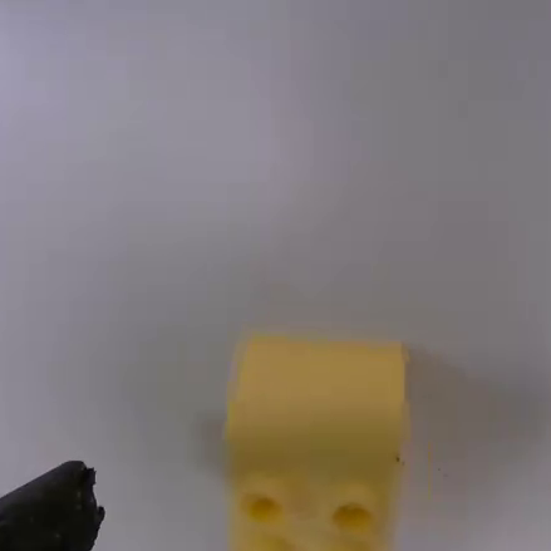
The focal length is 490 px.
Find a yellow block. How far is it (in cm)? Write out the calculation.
Location: (316, 439)
Opposite edges: (228, 460), (400, 472)
Span in the image = √((400 − 228)² + (472 − 460)²) = 172 px
Physical span ≈ 3.0 cm
Depth = focal length × physical span ÷ span in the image = 490 × 3.0 ÷ 172 = 8.5 cm
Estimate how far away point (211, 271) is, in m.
0.095
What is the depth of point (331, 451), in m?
0.083
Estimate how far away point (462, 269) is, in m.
0.090
